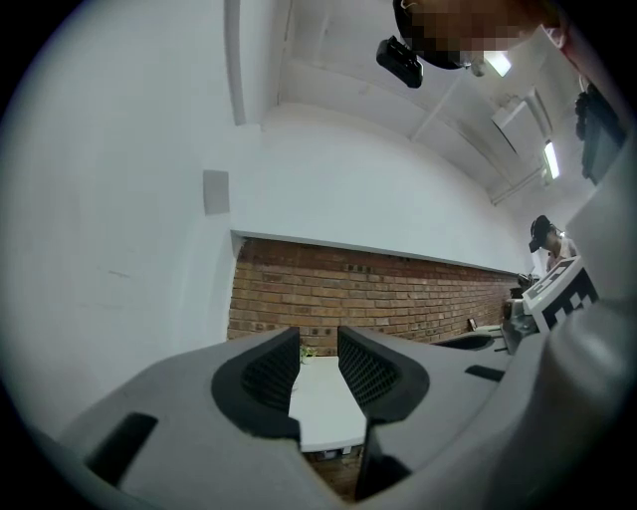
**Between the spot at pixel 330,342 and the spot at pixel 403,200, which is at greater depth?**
Probably the spot at pixel 403,200.

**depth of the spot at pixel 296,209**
Roughly 87.0 centimeters from the viewpoint.

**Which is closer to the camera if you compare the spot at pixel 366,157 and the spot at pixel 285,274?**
The spot at pixel 285,274 is closest.

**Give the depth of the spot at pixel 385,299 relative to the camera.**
Somewhere near 98.4 centimeters.

